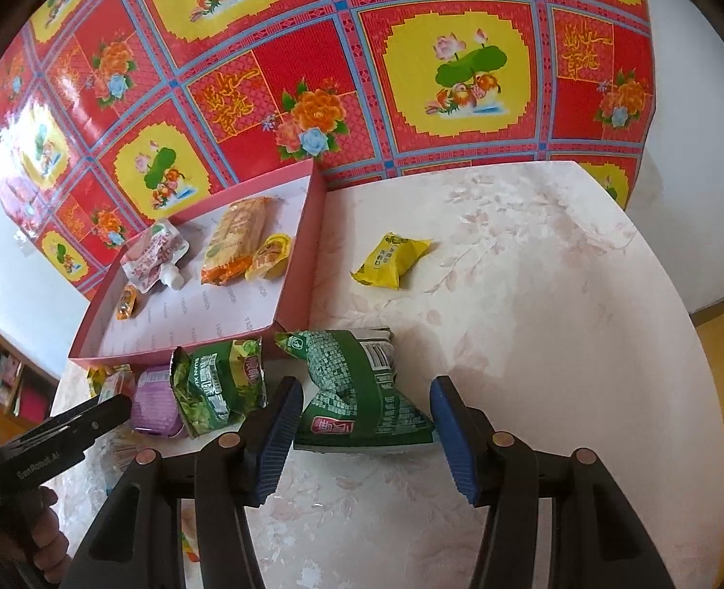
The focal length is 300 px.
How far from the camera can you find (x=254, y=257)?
0.188 metres

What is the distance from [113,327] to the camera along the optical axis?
0.231 metres

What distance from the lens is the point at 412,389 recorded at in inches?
4.94

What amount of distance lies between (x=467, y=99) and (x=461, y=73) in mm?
23

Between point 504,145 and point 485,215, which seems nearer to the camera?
point 485,215

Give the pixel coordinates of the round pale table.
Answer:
[535, 320]

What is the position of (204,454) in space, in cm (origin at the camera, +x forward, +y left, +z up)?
(6.4, 4.3, -4.3)

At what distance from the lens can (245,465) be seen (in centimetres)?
6.5

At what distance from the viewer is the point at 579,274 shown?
0.429 ft

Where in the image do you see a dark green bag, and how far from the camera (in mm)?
(362, 392), 94 mm

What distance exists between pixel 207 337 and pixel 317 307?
82 mm

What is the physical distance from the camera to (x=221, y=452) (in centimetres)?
6.6

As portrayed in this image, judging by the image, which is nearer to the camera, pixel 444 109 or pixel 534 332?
pixel 534 332

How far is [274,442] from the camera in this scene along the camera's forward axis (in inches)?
3.05

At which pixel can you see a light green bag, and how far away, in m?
(218,383), 0.112 m

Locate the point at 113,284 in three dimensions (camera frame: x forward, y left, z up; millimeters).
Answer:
(260, 298, 16)

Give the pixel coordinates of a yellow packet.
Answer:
[391, 260]

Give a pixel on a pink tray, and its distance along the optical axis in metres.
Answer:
(299, 282), 0.160 metres

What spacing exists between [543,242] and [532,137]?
0.410ft

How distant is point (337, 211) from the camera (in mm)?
228

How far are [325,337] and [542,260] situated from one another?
0.411 feet

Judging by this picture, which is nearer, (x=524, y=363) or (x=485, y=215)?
(x=524, y=363)
